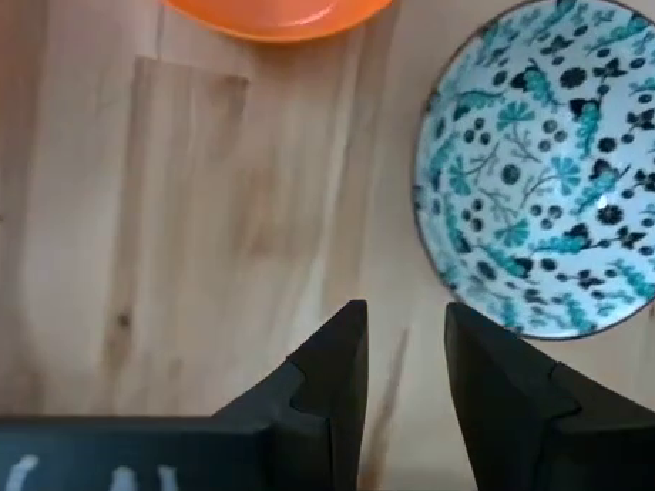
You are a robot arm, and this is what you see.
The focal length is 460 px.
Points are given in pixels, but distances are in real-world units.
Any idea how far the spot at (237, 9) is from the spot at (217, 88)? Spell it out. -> Thirty-three millimetres
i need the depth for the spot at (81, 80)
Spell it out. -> One hundred eighty-six millimetres
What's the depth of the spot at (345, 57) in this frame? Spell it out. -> One hundred ninety-nine millimetres
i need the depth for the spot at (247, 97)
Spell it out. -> One hundred ninety-five millimetres
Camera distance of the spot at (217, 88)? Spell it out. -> One hundred ninety-three millimetres
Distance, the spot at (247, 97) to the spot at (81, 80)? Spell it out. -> Sixty-two millimetres
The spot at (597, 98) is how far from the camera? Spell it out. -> One hundred eighty-eight millimetres
